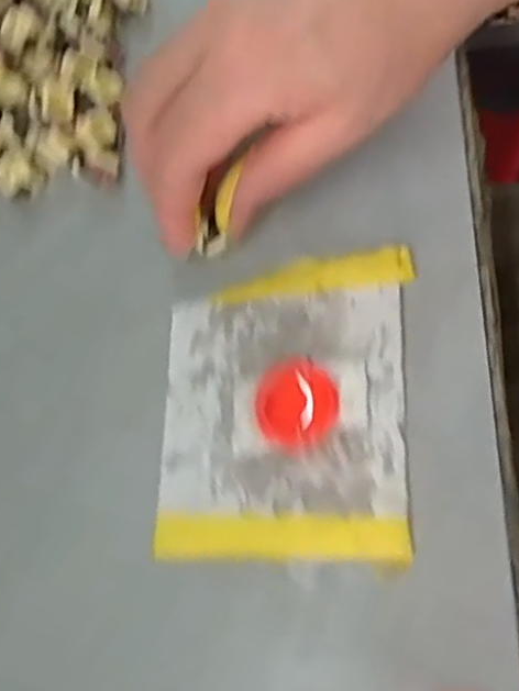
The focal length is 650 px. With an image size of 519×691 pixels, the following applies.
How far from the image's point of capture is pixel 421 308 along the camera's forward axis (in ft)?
0.81

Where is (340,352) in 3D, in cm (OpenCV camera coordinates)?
(3.2, 0.2, 24.7)

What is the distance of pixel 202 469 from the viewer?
254mm

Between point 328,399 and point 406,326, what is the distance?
0.04 meters

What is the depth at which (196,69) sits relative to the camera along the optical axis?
0.21m

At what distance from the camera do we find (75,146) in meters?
0.28

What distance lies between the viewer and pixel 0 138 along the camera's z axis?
289 millimetres

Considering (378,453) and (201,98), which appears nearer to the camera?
(201,98)

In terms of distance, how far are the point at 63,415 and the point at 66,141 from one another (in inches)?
4.40

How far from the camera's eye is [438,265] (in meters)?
0.25

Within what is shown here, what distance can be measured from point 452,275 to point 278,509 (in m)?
0.11

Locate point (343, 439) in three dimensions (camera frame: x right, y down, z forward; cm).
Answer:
(3.3, 3.4, 24.0)

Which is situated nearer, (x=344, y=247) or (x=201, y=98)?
(x=201, y=98)

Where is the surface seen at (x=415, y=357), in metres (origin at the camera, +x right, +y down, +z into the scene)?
(0.061, 0.004, 0.242)

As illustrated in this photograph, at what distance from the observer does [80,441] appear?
0.947 feet

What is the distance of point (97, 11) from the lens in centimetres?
28.8

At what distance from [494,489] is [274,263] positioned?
4.73 inches

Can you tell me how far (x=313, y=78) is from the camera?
20.5 cm

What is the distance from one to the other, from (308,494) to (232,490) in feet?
0.09

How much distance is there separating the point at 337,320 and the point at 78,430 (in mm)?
116
